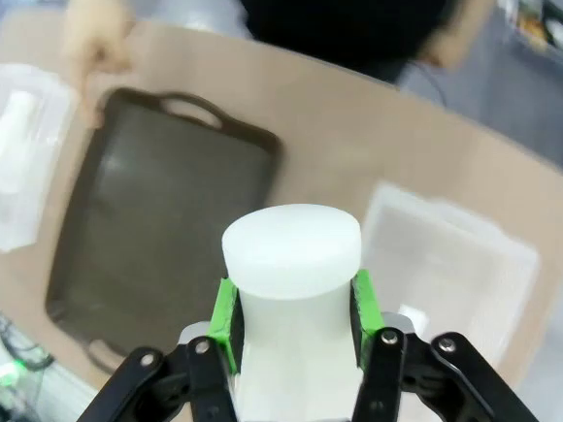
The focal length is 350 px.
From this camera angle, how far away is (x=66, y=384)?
643 mm

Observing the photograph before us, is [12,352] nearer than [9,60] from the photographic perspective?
No

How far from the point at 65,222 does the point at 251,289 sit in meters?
0.456

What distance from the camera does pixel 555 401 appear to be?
776 millimetres

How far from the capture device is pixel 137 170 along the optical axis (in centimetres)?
47.2

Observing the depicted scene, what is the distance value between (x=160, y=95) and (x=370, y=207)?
0.315 m

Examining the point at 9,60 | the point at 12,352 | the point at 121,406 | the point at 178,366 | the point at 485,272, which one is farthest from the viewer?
the point at 12,352

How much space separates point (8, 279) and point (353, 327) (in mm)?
666

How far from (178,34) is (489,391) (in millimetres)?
556

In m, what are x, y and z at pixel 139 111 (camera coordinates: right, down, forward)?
(-0.209, -0.147, 0.475)

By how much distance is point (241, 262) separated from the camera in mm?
125

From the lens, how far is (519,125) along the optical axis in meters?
1.191

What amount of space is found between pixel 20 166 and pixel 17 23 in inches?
14.72

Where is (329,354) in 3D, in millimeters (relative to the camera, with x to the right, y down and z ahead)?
(19, 58, 133)

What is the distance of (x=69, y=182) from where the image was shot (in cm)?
49.1

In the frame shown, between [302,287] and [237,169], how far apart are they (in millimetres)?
351

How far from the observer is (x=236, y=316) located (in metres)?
0.126

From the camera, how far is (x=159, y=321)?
462mm

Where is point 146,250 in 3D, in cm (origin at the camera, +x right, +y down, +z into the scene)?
(-19.0, 5.5, 46.6)

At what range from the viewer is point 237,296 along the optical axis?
0.433ft

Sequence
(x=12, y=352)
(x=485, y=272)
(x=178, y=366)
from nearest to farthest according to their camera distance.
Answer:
1. (x=178, y=366)
2. (x=485, y=272)
3. (x=12, y=352)

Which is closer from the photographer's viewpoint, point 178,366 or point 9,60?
point 178,366
